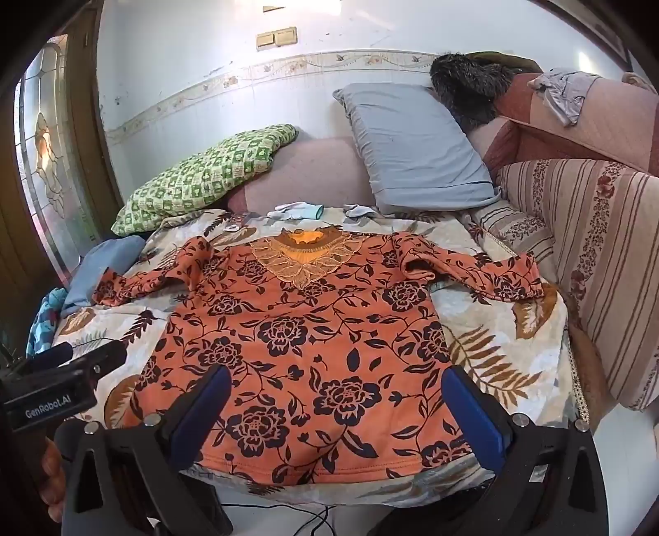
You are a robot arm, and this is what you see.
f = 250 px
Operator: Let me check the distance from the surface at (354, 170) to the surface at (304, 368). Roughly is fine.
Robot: 602 millimetres
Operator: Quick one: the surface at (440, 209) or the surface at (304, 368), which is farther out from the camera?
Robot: the surface at (440, 209)
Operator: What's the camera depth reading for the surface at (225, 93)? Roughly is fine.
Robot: 744 millimetres
